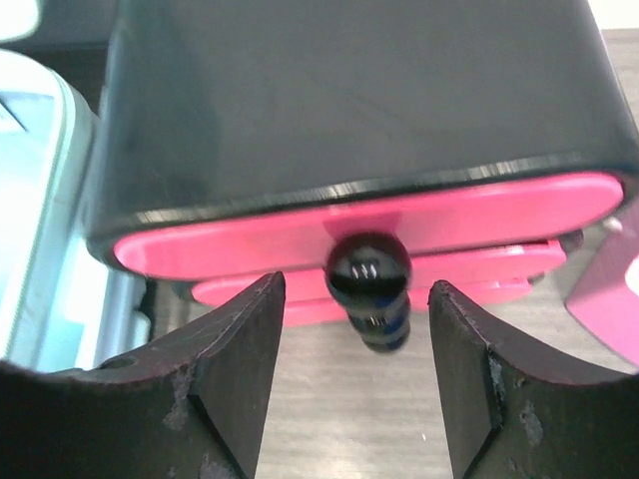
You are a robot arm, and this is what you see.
The gripper needs to line up with the black knob at 366,267; what side-to-side move does that take, in mm?
4 to the right
What's the camera's distance to the black knob at 366,267, in mm? Digits only.
141
